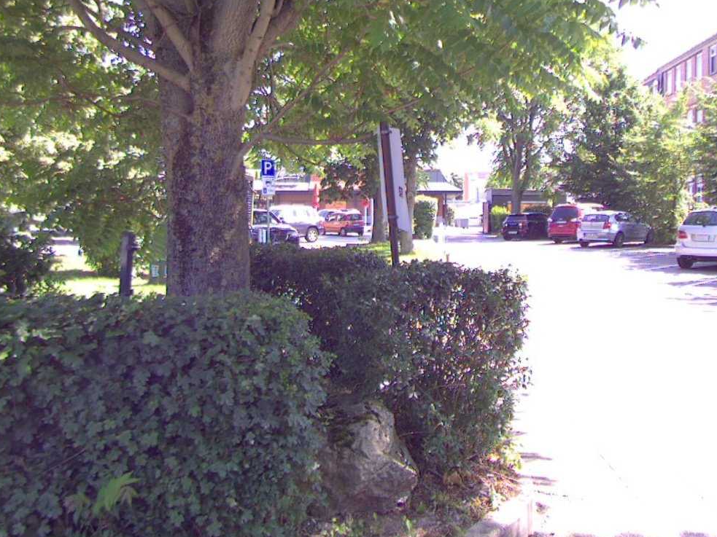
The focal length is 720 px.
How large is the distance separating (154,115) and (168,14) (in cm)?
66

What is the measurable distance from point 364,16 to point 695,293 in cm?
1146

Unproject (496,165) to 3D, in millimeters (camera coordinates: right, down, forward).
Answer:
(8824, -6387, 45856)

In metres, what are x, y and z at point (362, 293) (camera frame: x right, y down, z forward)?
(0.02, 0.11, 3.54)

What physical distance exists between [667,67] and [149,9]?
199ft

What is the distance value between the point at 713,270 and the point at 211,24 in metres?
15.4

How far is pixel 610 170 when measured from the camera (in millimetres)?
36162

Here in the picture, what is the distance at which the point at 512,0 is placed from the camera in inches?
107

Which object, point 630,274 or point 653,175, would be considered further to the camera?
point 653,175

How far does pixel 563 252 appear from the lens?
22945mm

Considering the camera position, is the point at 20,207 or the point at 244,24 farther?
the point at 20,207

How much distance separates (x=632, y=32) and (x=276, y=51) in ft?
12.3

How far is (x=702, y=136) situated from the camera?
2490 cm

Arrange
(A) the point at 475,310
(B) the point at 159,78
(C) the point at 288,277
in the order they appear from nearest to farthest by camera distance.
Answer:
(A) the point at 475,310 → (B) the point at 159,78 → (C) the point at 288,277

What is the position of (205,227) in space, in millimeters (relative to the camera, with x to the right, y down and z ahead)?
(-978, -250, 4554)

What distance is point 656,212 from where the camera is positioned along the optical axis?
29.0 m

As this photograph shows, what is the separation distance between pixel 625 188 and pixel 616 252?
14.0 m

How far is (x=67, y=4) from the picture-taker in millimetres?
4134

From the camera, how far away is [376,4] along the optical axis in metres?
3.05

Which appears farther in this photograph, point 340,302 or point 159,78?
point 159,78

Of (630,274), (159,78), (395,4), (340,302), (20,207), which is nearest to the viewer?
(395,4)

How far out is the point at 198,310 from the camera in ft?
15.0

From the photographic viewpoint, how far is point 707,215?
63.1ft
